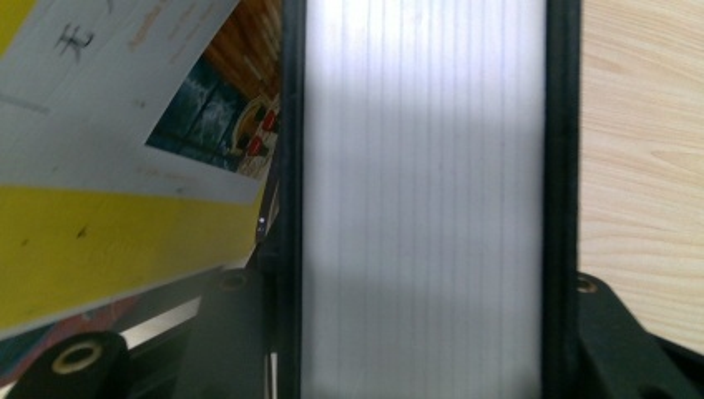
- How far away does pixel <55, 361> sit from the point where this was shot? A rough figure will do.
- 6 centimeters or so.
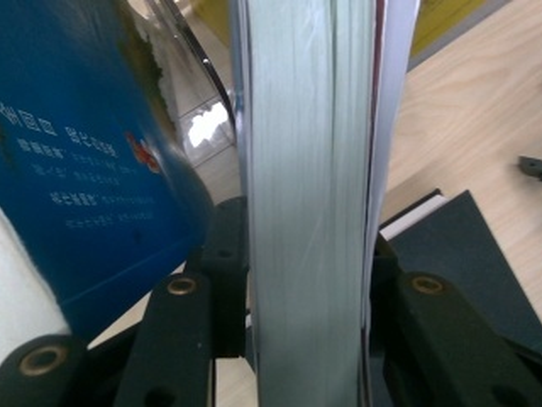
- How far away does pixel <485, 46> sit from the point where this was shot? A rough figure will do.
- 33 centimeters or so.
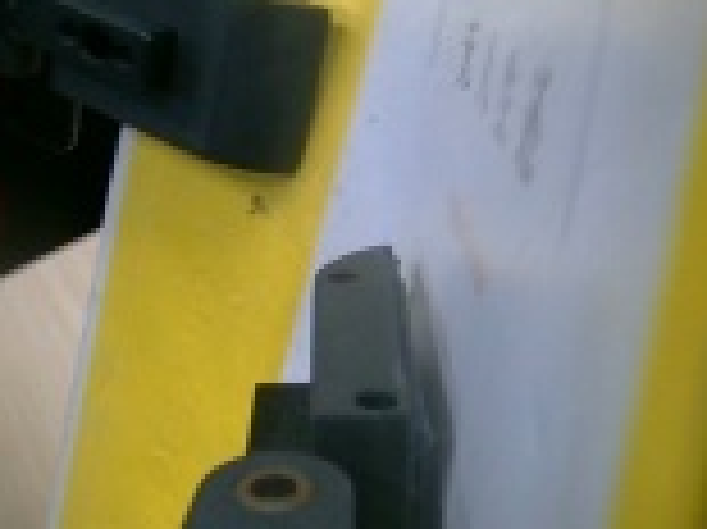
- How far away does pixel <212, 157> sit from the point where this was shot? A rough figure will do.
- 14 centimeters or so.
